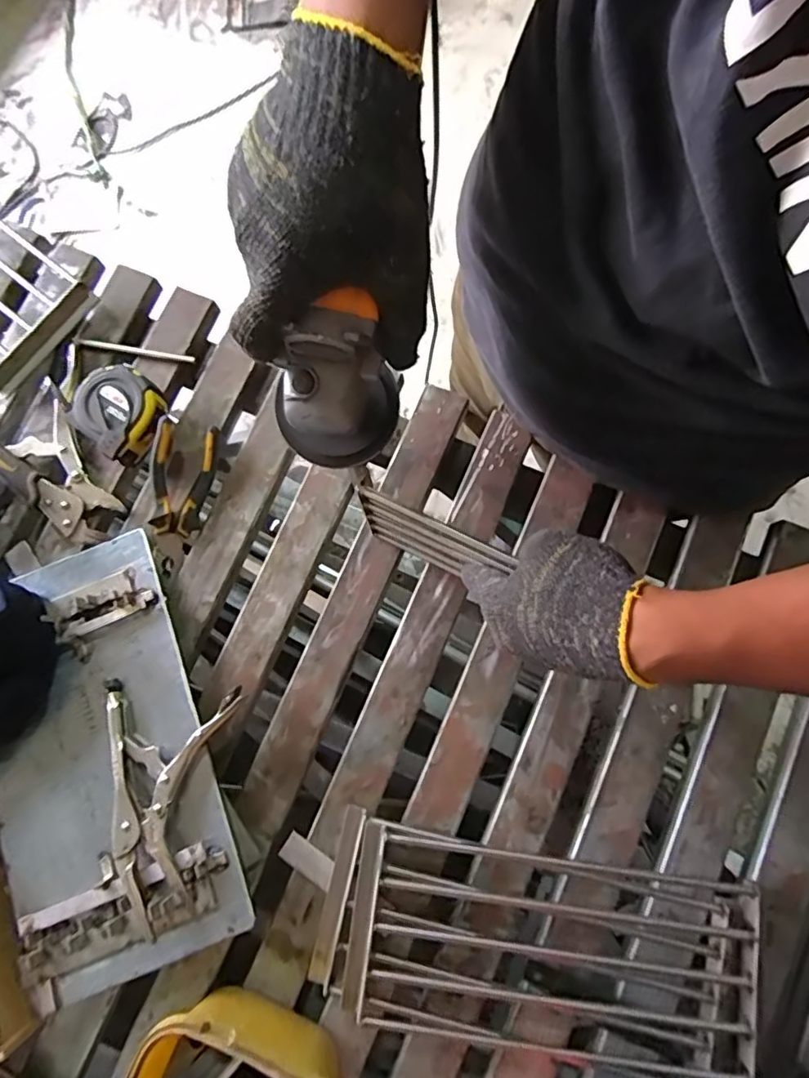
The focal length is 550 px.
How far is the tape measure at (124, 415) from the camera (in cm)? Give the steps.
Edge pixels: (76, 387), (150, 447)
True size across the line of sight ≈ 9.8 cm
Apparent size = √((150 - 76)² + (447 - 387)²) = 95 px
Depth = focal length × true size / apparent size = 550 × 9.8 / 95 = 56.7 cm
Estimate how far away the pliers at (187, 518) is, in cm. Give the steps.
Edge pixels: (205, 432), (171, 575)
True size across the line of sight ≈ 14.7 cm
Apparent size = √((205 - 171)² + (575 - 432)²) = 147 px
Depth = focal length × true size / apparent size = 550 × 14.7 / 147 = 55.0 cm
